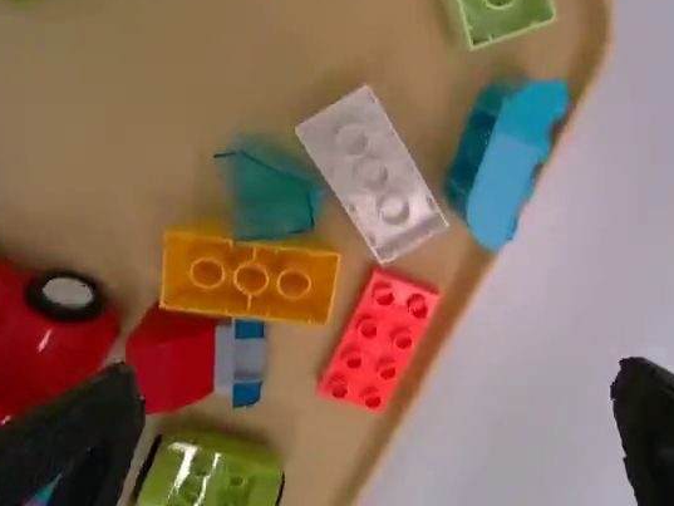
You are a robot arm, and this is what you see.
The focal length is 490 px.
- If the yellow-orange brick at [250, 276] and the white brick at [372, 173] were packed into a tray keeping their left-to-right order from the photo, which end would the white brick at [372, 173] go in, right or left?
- Right.
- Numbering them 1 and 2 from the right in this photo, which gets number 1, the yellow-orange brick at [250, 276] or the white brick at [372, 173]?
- The white brick.
